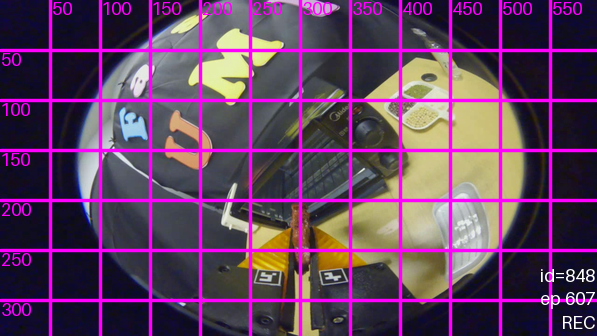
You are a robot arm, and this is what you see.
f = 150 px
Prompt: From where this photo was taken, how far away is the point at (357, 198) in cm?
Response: 26.7 cm

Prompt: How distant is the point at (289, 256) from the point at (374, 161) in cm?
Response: 18.7 cm

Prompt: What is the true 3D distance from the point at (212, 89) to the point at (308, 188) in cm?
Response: 58.1 cm

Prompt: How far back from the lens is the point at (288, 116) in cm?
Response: 25.5 cm

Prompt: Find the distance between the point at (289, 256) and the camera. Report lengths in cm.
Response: 8.7 cm

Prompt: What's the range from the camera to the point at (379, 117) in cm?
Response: 14.9 cm

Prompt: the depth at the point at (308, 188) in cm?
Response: 37.4 cm

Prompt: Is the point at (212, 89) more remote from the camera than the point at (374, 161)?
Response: yes

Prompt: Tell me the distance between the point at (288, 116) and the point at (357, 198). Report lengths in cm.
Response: 21.6 cm

